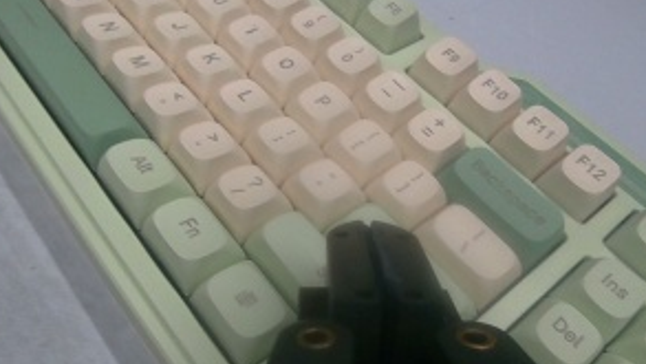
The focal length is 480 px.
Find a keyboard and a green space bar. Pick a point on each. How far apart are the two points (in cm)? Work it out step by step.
Keyboard: pixel (237, 115), depth ≈ 13.8 cm
Green space bar: pixel (89, 111), depth ≈ 13.2 cm
Offset across the image ≈ 4.0 cm
Depth offset = 13.8 − 13.2 = 0.6 cm
Total distance = √(offset across the image² + depth offset²) = √(4.0² + 0.6²) = 4.0 cm
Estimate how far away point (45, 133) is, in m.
0.134
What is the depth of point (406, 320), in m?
0.075
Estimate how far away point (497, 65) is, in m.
0.225
